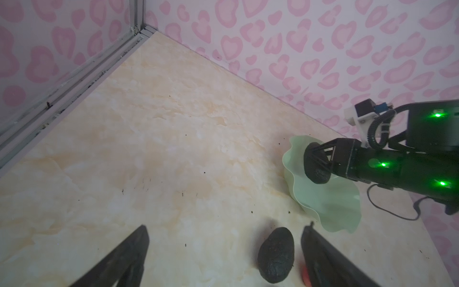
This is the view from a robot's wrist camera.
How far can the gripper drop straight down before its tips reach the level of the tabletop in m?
0.202 meters
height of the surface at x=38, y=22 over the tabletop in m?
0.066 meters
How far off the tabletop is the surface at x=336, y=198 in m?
0.028 meters
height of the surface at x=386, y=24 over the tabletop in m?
0.297 meters
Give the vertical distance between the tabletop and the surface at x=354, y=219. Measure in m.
0.062 meters
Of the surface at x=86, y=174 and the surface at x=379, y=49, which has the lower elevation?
the surface at x=86, y=174
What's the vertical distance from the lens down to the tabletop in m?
0.300 meters
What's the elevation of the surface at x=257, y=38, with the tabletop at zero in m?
0.113 meters
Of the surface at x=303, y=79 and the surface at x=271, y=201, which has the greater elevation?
the surface at x=303, y=79
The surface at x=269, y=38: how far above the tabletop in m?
0.131 meters
